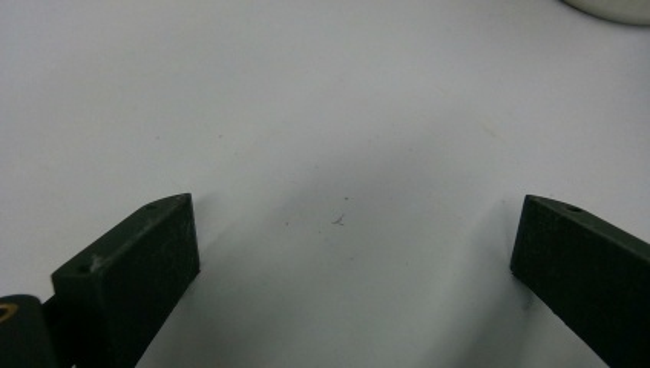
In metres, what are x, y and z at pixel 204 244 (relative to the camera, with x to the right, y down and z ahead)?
(-0.037, 0.019, 0.102)

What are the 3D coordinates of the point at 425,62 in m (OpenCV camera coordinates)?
(0.041, -0.050, 0.135)

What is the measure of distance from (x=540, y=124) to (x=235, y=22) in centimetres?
13.1

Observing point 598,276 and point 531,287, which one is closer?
point 598,276

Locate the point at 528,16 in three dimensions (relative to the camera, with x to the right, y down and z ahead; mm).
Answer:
(90, -75, 147)

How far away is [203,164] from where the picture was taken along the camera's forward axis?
114mm

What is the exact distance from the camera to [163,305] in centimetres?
6.9

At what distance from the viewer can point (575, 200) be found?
4.27 inches

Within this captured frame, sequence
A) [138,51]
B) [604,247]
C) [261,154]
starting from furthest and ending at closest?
[138,51] > [261,154] > [604,247]

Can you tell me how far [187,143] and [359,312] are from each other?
81 mm

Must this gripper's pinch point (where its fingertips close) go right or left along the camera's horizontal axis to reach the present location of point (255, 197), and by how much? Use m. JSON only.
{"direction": "left", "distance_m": 0.032}

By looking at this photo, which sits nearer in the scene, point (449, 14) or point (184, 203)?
point (184, 203)

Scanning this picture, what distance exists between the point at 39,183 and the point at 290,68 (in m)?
0.097

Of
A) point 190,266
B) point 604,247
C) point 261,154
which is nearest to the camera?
point 604,247

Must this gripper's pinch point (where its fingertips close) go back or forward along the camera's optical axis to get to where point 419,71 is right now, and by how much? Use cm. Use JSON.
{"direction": "forward", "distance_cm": 1.9}

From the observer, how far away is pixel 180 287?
0.077 meters

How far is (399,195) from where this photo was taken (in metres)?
0.109

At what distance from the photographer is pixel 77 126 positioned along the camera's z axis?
12.1 centimetres

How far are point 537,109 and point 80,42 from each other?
188mm

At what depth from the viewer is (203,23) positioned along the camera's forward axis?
146mm

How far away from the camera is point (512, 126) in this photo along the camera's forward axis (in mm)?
121

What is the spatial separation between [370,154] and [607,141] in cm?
8.6

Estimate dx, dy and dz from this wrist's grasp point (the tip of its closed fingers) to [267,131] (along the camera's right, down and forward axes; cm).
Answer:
(-3.0, -2.7, 0.7)

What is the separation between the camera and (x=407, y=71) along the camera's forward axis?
0.133 m

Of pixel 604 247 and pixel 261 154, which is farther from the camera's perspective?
pixel 261 154

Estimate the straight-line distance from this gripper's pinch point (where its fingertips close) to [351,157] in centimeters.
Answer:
1.7

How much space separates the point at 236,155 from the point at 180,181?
21 millimetres
